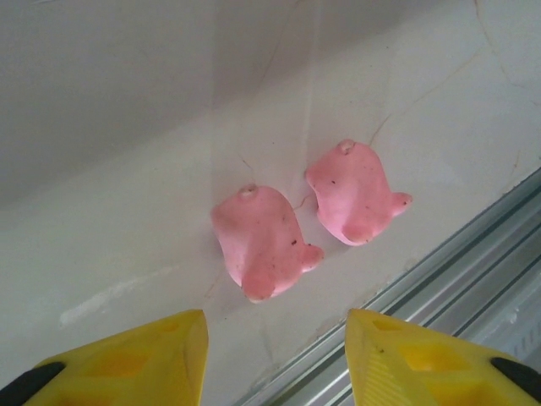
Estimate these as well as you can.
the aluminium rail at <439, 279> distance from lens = 203 millimetres
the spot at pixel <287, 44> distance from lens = 126 millimetres
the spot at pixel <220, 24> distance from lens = 114 millimetres
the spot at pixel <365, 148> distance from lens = 126 millimetres
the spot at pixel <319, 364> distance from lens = 170 millimetres
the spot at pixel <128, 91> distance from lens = 106 millimetres
